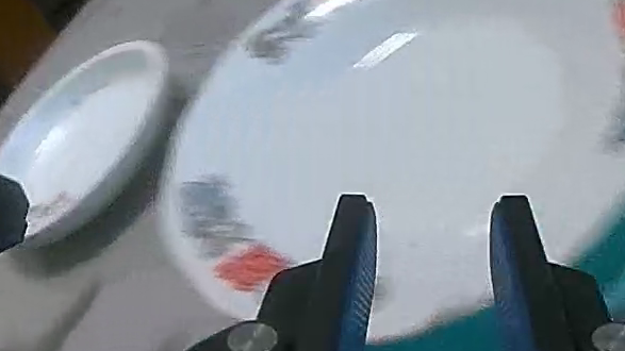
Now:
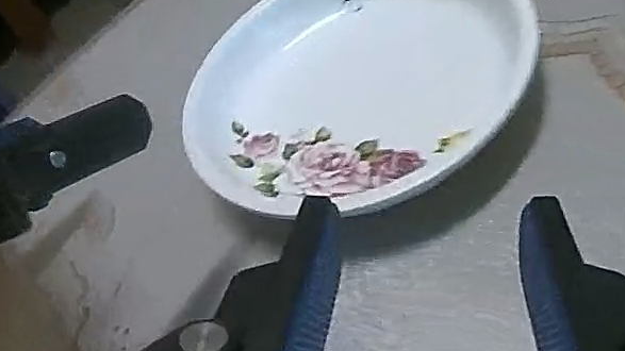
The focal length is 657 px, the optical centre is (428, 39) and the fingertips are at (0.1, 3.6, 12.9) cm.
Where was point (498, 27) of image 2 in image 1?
[145, 88]
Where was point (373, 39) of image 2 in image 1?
[88, 124]
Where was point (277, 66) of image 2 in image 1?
[37, 161]
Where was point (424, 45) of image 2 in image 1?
[109, 118]
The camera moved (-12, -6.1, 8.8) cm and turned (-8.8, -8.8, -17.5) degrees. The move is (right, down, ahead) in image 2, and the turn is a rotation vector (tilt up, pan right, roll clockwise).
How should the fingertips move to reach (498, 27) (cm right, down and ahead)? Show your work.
In image 1: (145, 88)
Lens distortion: too large to triangulate
Estimated depth ≈ 27.2 cm
Right of the camera = (x − centre x) × depth / focal length = (498 − 428) × 27.2 / 657 = 2.9 cm
Down from the camera = (y − centre y) × depth / focal length = (27 − 39) × 27.2 / 657 = -0.5 cm
From the fingertips = (right, down, depth) − fingertips = (2.9, -0.5, 27.2) − (0.1, 3.6, 12.9) = (2.8, -4.1, 14.3) cm
Between the fingers? no
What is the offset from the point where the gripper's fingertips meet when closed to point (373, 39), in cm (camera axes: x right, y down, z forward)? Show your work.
In image 1: (88, 124)
Lens distortion: too large to triangulate
Estimated depth ≈ 30.1 cm
Right of the camera = (x − centre x) × depth / focal length = (373 − 428) × 30.1 / 657 = -2.5 cm
Down from the camera = (y − centre y) × depth / focal length = (39 − 39) × 30.1 / 657 = 0.0 cm
From the fingertips = (right, down, depth) − fingertips = (-2.5, 0.0, 30.1) − (0.1, 3.6, 12.9) = (-2.6, -3.6, 17.2) cm
Between the fingers? no
